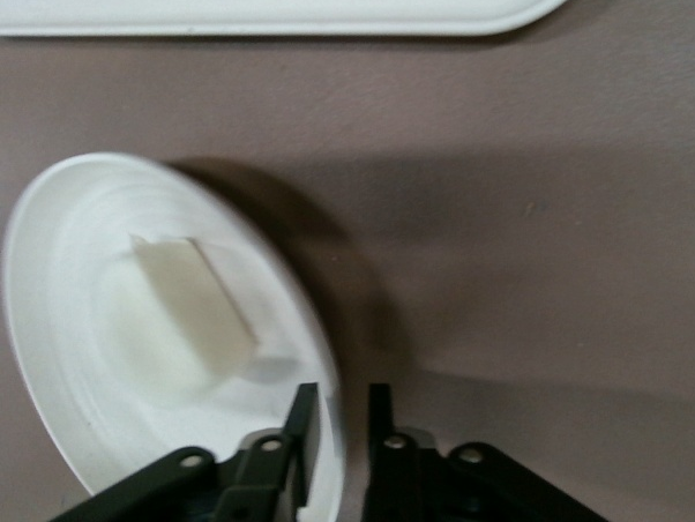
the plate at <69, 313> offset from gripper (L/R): Left 14.5 cm
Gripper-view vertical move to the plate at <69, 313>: Up
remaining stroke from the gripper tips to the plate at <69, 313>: 6.9 cm
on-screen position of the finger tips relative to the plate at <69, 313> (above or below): Below
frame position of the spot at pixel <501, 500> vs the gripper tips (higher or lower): Lower
